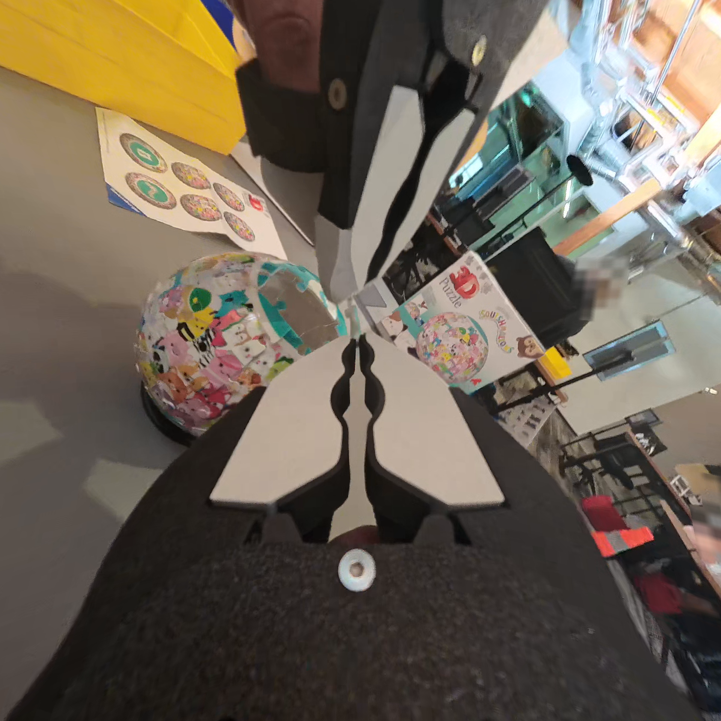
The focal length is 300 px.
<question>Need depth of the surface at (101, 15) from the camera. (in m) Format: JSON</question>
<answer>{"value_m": 0.263}</answer>
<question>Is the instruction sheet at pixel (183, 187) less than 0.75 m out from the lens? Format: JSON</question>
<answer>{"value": true}</answer>
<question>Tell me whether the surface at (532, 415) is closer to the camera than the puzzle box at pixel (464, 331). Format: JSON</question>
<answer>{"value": false}</answer>
